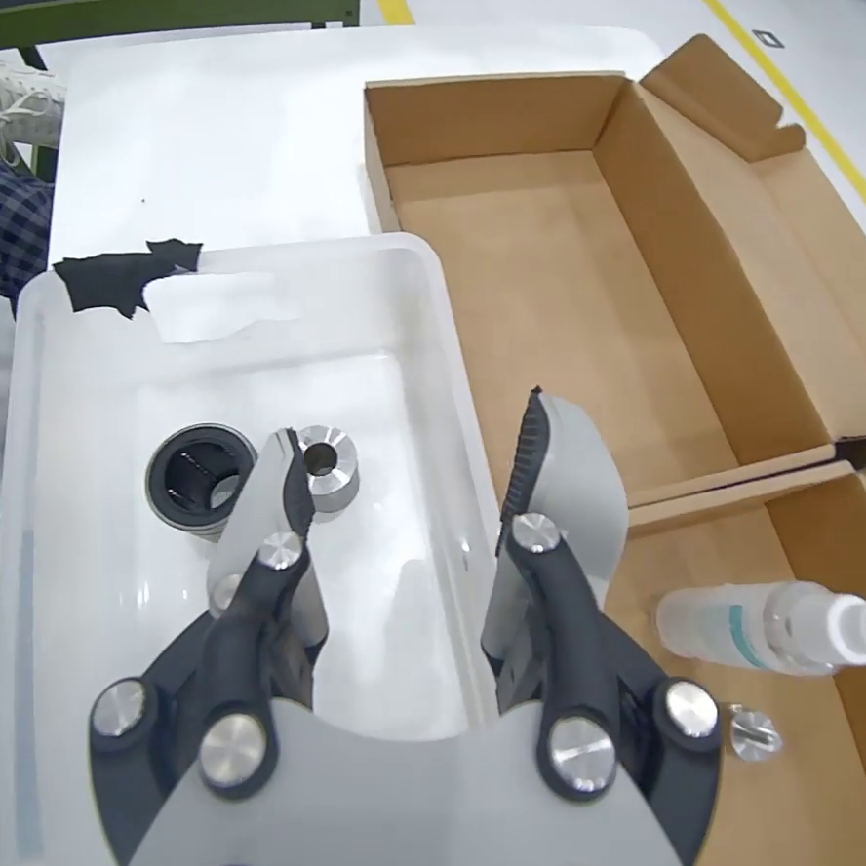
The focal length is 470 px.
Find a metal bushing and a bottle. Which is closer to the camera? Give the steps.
Metal bushing: pixel (199, 469), depth ≈ 24.0 cm
Bottle: pixel (784, 626), depth ≈ 18.5 cm
Comparison: 18.5 < 24.0
Closer to the camera: bottle
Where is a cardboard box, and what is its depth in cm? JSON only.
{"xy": [650, 251], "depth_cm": 36.3}
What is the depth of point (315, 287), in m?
0.254
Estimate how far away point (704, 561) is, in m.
0.290
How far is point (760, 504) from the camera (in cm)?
29.6
